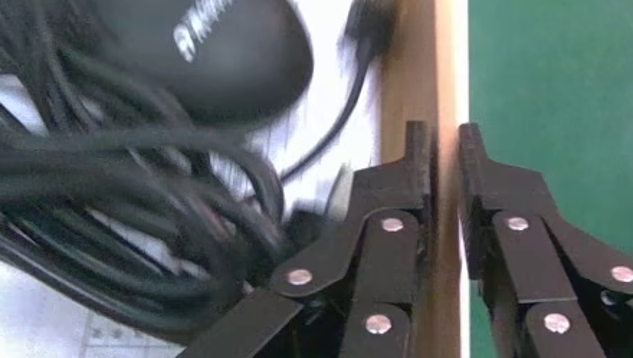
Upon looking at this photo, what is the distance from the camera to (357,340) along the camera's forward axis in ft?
0.28

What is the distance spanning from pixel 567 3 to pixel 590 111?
58 millimetres

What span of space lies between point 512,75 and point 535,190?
0.17 metres

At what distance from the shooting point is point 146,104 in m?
0.20

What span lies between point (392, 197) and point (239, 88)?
3.73 inches

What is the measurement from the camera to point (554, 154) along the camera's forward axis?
0.27 metres

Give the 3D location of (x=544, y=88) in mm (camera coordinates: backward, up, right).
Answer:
(-278, 42, 106)

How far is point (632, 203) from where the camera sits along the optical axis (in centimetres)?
26.3

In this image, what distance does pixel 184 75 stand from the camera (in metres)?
0.20

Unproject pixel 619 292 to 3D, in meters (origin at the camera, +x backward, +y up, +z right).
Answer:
(-0.090, -0.017, 0.045)

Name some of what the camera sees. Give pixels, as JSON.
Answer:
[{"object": "black mouse", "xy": [177, 22]}]

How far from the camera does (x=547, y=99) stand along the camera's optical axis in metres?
0.28

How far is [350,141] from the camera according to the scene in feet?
0.72

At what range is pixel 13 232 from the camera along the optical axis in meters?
0.19

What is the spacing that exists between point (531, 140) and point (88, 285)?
0.18m
